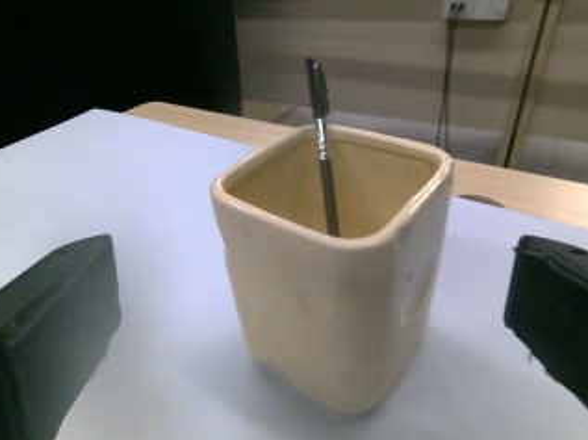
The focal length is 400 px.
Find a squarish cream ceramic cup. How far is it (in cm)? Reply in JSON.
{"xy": [334, 307], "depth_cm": 14.4}
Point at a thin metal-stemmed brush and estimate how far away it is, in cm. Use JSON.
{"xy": [325, 147], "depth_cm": 19.9}
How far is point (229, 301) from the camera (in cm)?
26.1
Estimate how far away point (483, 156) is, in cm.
136.7
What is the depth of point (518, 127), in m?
1.253
